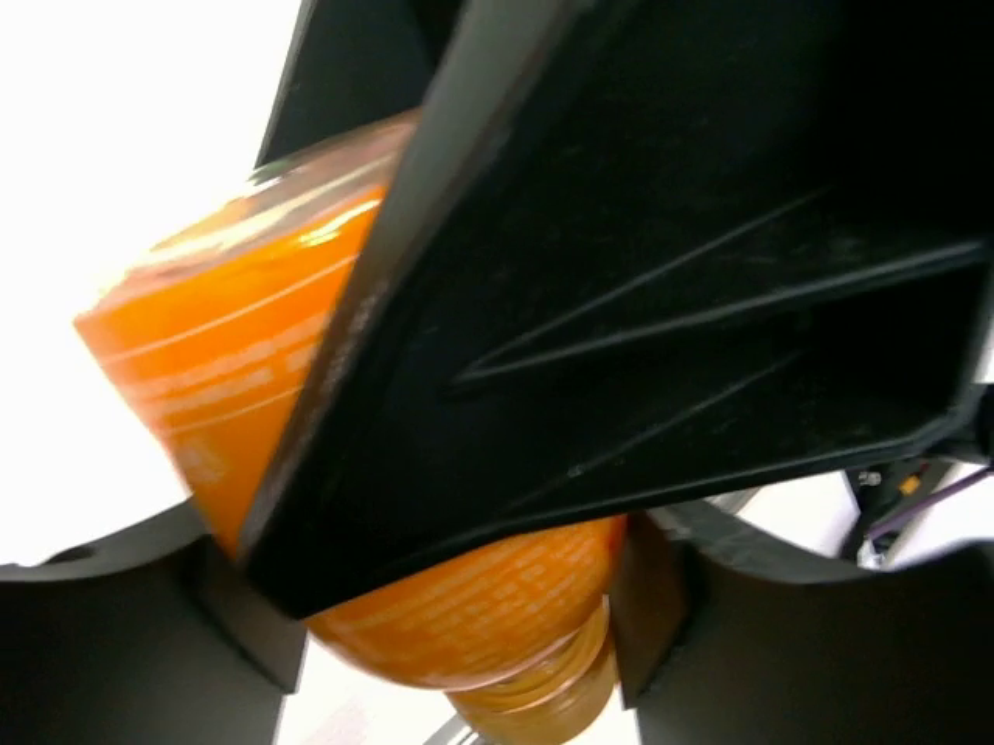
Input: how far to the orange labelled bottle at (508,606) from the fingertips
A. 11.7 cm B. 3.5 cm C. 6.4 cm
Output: C. 6.4 cm
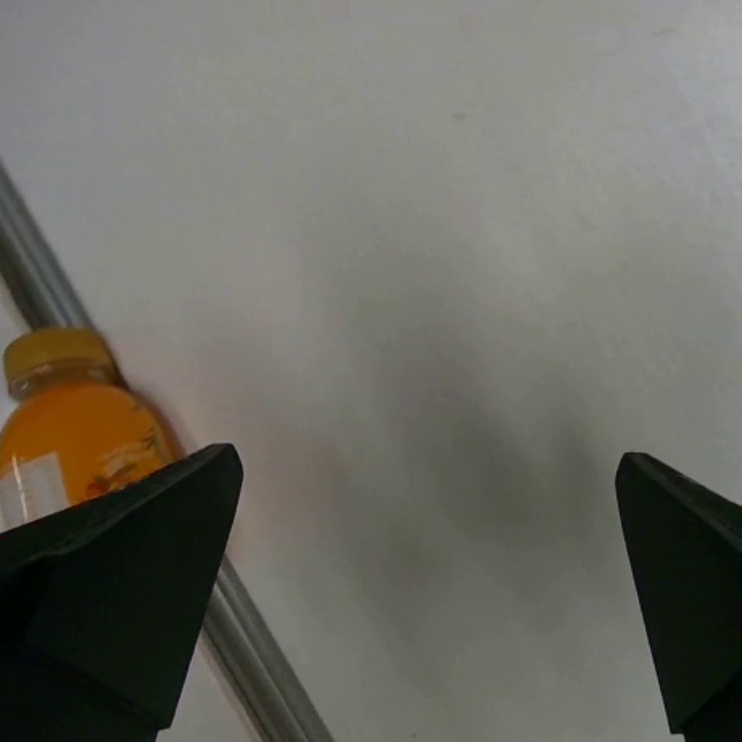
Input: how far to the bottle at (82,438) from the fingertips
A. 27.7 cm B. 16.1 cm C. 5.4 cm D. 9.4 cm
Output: B. 16.1 cm
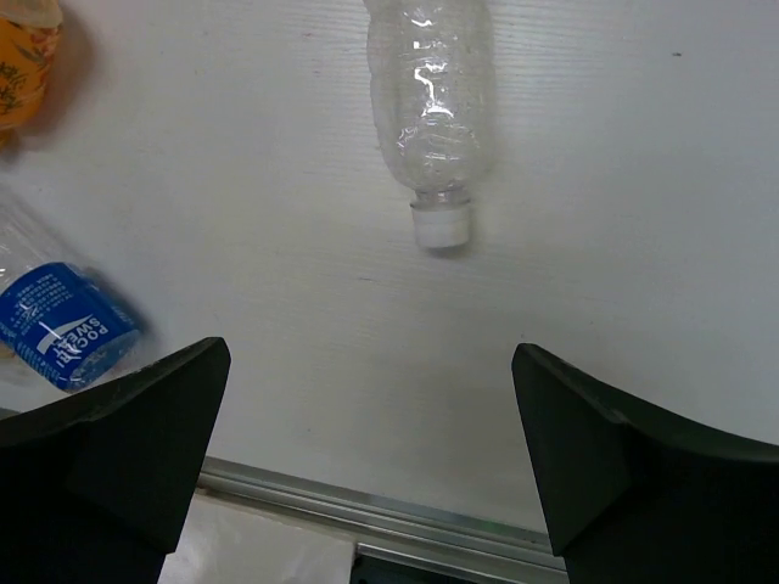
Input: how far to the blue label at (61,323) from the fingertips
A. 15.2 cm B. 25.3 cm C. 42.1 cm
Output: B. 25.3 cm
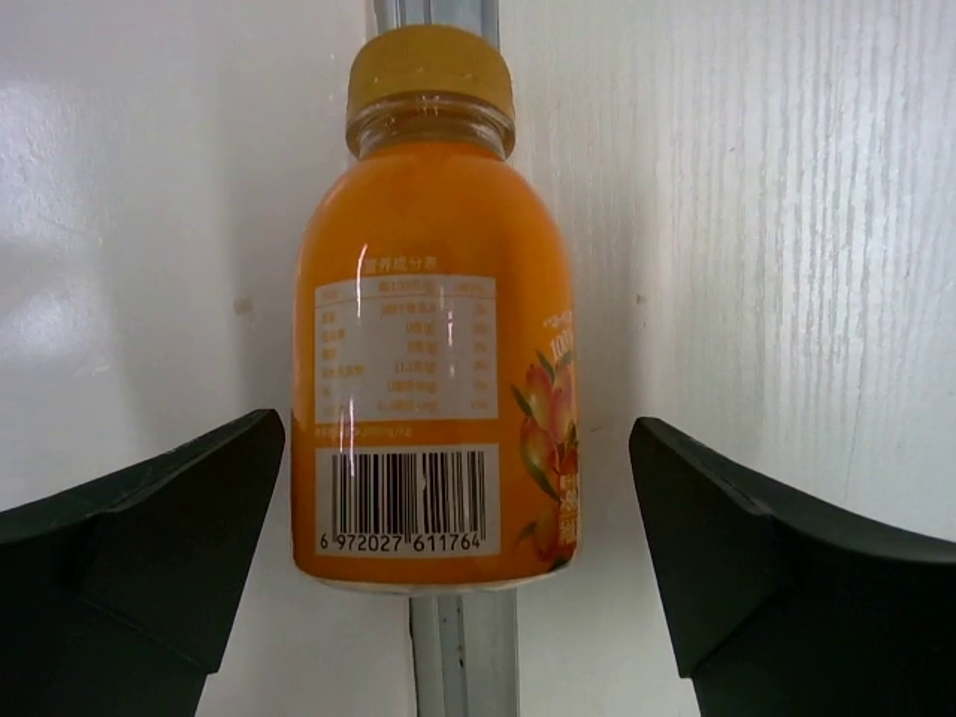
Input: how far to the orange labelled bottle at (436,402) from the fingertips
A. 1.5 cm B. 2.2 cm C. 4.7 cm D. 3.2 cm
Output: C. 4.7 cm
